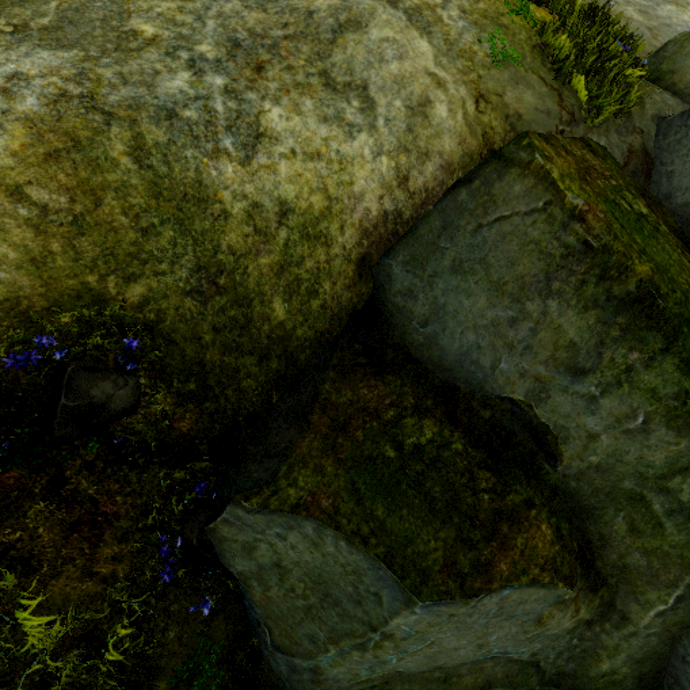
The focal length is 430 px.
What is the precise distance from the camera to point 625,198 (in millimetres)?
4105

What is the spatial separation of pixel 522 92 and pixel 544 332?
325cm

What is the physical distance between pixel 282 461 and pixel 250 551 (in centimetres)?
94

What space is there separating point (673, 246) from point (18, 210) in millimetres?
5733

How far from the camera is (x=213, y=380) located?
4265mm

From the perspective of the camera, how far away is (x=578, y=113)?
17.4ft

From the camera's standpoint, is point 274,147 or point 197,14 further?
point 197,14

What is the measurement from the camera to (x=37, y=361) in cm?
337

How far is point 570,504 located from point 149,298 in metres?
4.20

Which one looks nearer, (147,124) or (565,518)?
(565,518)

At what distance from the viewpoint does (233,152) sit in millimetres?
4436

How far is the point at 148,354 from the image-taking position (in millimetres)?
3892

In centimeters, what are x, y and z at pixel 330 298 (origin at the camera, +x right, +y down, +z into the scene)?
(-14, -49, 484)

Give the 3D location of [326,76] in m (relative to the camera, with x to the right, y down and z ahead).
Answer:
(-0.17, -2.77, 4.76)

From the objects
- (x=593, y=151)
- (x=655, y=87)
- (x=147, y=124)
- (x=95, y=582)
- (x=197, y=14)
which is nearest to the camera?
(x=95, y=582)

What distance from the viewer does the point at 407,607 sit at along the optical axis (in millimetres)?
3355

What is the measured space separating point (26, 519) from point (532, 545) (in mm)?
3815

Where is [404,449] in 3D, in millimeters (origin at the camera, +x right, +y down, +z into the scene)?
(567, 984, 3949)

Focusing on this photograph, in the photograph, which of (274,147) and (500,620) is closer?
(500,620)

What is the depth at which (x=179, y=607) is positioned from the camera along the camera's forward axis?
4063 mm

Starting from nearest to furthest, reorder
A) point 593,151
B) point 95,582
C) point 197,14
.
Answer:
point 95,582 → point 593,151 → point 197,14

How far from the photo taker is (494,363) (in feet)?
12.9

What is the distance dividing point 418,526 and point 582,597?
6.11 ft
